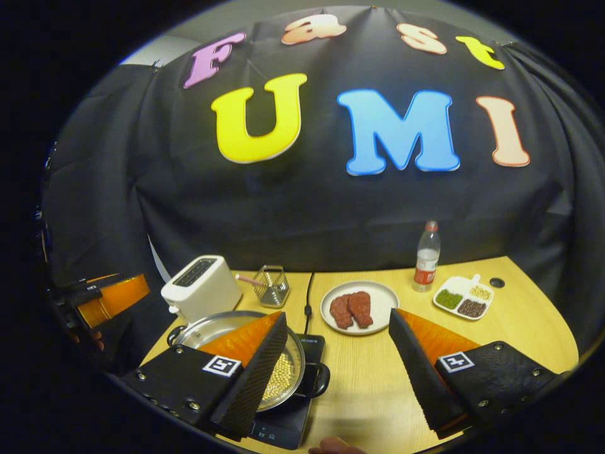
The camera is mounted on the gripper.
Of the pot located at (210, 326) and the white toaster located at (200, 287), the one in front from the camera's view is the pot.
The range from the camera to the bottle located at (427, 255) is 449 millimetres.
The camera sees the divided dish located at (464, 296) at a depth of 379 millimetres.
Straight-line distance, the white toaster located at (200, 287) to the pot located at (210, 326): 110 millimetres.
